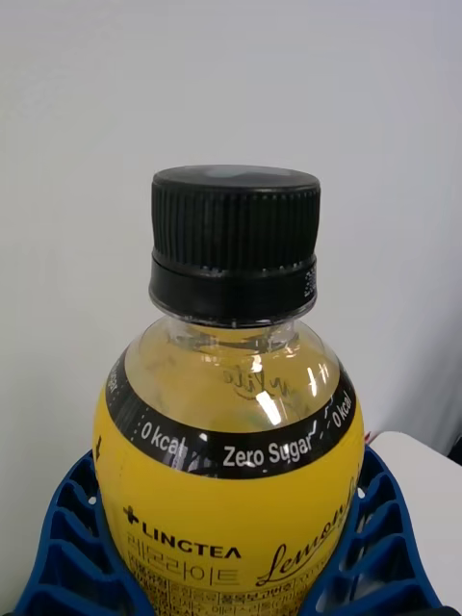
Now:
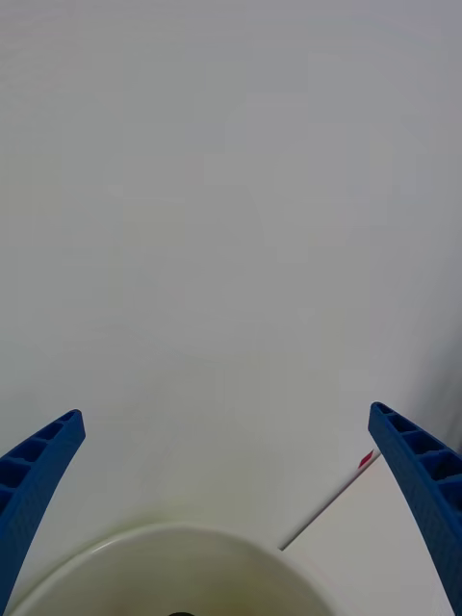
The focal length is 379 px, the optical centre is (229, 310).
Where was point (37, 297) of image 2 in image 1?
[54, 305]
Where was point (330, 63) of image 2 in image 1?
[322, 68]
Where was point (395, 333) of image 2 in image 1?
[389, 321]
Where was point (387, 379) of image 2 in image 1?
[382, 365]
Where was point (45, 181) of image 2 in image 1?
[59, 198]
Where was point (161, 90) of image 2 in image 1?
[162, 107]
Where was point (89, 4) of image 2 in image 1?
[94, 33]
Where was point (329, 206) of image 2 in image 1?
[323, 204]
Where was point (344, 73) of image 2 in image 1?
[335, 77]
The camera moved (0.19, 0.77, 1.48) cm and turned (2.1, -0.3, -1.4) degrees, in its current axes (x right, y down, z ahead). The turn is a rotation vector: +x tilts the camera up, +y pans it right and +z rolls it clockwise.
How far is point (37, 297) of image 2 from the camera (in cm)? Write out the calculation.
In image 1: (54, 305)
Lens distortion: small
Without the rotation = (54, 305) rotated by (-2.1, 0.3, 1.4) degrees = (56, 315)
Parallax in x = 56 - 37 = 19 px
Pixels from centre = 56 - 229 = -173 px
Depth = (focal length * move right - pixels from centre * move ahead) / parallax = (379 * 0.19 - (-173) * 1.48) / 19 = (72.01 - (-256.04)) / 19 = 328.05 / 19 = 17.3 cm
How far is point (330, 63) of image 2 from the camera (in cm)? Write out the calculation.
In image 1: (322, 68)
Lens distortion: small
Without the rotation = (322, 68) rotated by (-2.1, 0.3, 1.4) degrees = (328, 89)
Parallax in y = 89 - 63 = 26 px
Pixels from centre = 89 - 310 = -221 px
Depth = (focal length * move down - pixels from centre * move ahead) / parallax = (379 * 0.77 - (-221) * 1.48) / 26 = (291.83 - (-327.08)) / 26 = 618.91 / 26 = 23.8 cm
